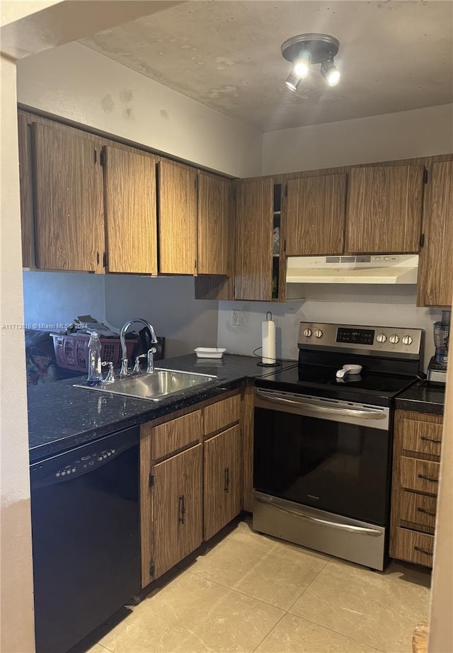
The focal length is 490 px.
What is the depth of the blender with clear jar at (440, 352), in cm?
269.1
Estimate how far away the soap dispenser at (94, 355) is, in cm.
255.5
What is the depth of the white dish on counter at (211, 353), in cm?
334.8
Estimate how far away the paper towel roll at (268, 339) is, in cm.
319.5
